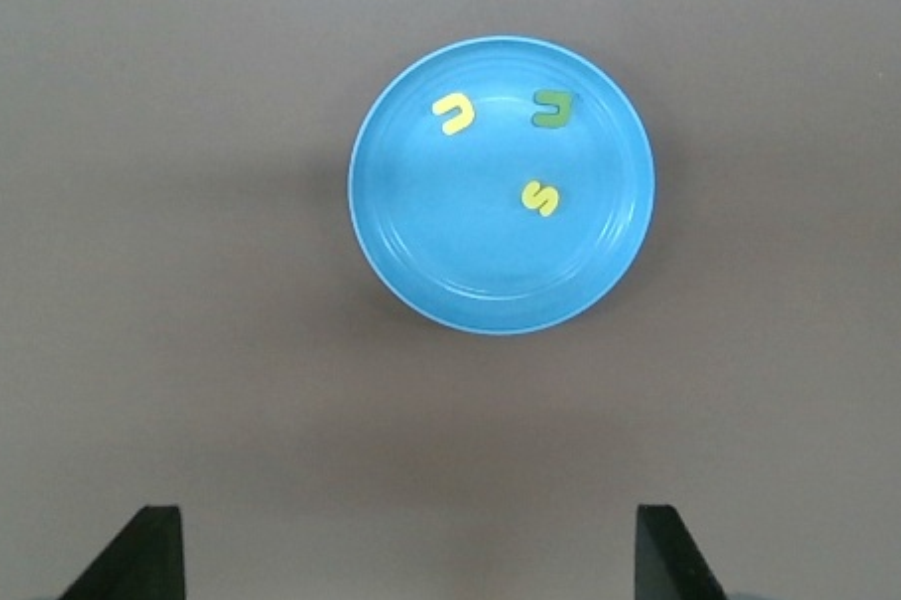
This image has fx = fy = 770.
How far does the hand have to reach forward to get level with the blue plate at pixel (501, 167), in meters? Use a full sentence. Measured along the approach axis, the fingertips are short of the blue plate at pixel (501, 167) by 0.356 m.
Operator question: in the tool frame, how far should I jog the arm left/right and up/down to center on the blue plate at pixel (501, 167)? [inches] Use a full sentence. To center the blue plate at pixel (501, 167) on the tool axis, the gripper moves 1.4 in right and 2.9 in up.
